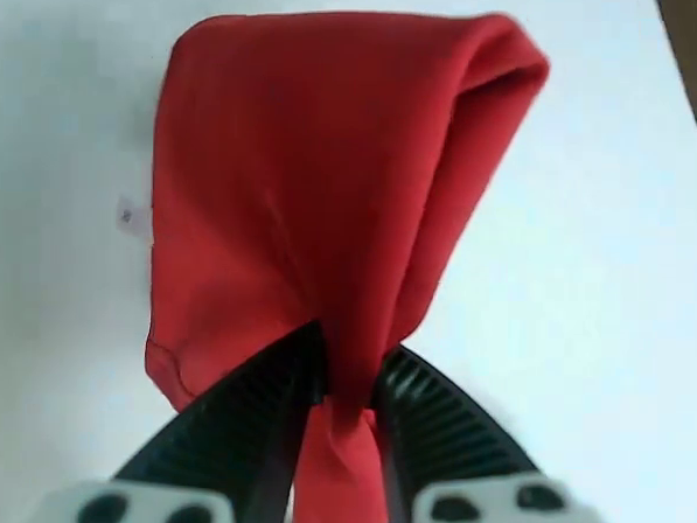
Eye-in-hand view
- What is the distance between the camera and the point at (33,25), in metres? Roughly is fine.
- Approximately 0.25 m
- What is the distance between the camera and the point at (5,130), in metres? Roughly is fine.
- Approximately 0.25 m
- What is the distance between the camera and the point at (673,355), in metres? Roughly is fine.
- Approximately 0.39 m
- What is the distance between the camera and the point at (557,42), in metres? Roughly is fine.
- Approximately 0.34 m
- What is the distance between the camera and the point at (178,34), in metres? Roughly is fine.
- Approximately 0.27 m
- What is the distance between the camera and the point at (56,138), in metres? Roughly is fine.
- Approximately 0.26 m
